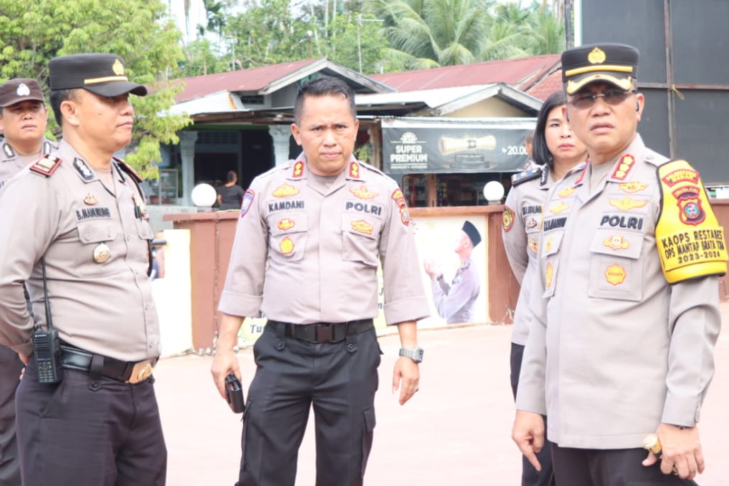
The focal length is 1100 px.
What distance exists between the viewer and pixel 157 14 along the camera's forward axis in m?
19.5

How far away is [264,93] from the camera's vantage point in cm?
1918

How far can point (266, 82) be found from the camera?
19.4 m

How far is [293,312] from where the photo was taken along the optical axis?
372 centimetres

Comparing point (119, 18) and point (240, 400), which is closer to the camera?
point (240, 400)

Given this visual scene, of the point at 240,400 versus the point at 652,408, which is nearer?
the point at 652,408

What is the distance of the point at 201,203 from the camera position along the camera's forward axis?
10.5 m

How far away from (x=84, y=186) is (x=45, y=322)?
0.41 meters

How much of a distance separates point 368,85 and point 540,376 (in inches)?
667

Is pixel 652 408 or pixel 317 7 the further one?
pixel 317 7

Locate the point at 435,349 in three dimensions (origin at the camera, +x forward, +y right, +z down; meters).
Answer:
(10.32, 0.67, 1.00)

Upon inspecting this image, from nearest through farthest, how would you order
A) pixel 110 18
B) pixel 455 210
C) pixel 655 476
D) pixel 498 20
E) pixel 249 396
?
1. pixel 655 476
2. pixel 249 396
3. pixel 455 210
4. pixel 110 18
5. pixel 498 20

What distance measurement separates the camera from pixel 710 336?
2700mm

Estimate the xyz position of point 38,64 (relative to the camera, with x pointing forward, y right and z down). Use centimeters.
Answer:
(1819, -533, -292)

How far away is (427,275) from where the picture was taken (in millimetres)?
11428

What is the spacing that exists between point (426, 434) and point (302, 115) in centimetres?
344

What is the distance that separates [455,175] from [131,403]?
672 inches

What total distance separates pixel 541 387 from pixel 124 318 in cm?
120

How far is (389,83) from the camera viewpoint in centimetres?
2462

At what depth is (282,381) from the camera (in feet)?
12.1

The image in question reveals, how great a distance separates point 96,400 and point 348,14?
33.8 metres

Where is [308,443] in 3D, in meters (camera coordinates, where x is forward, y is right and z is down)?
(6.59, -0.34, 1.20)

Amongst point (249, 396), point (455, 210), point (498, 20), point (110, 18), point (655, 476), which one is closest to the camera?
point (655, 476)
